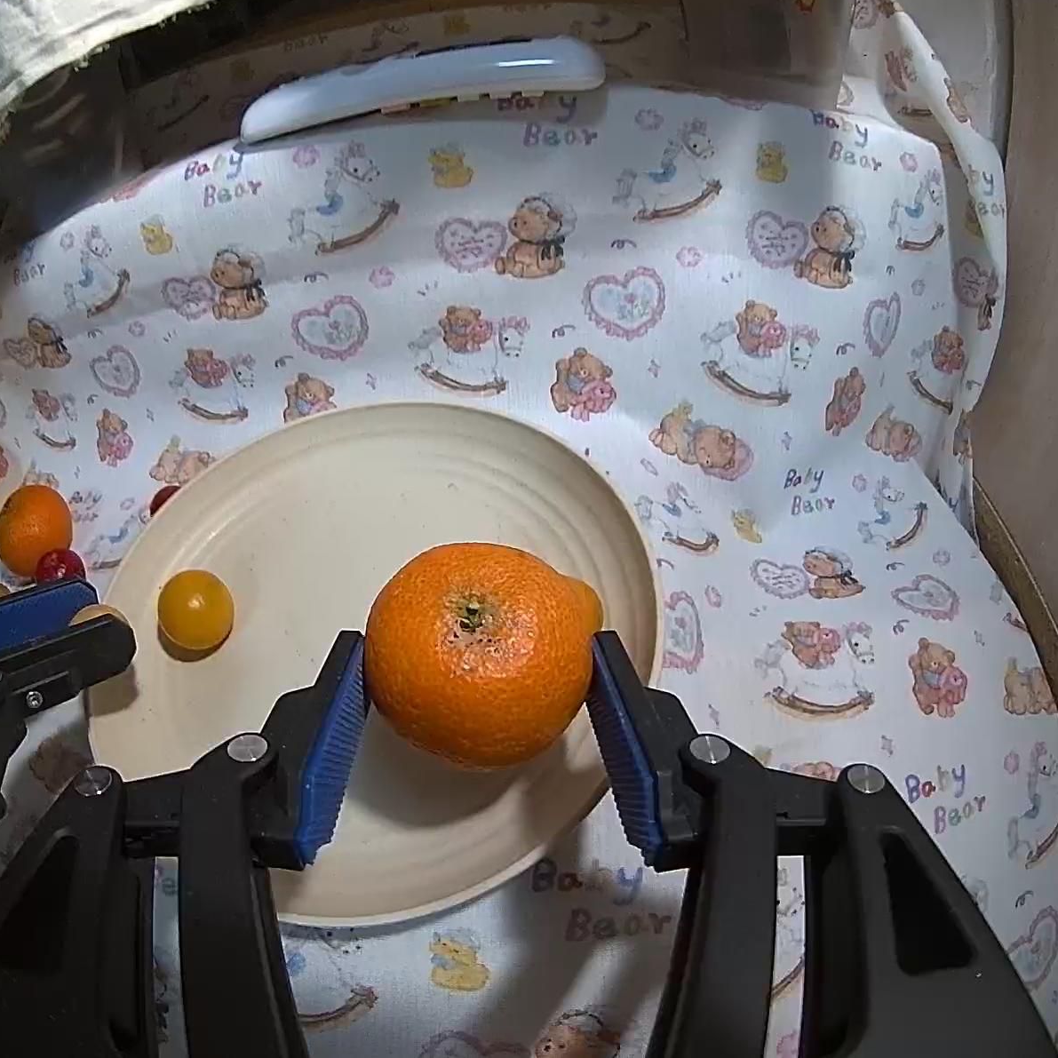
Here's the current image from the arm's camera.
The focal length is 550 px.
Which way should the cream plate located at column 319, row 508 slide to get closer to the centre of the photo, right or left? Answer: right
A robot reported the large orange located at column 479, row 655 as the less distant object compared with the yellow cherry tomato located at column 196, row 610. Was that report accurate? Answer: yes
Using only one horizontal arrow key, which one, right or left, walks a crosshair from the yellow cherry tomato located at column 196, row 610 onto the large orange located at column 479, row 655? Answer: right
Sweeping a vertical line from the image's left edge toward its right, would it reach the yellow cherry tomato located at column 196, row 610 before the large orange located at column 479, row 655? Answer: yes
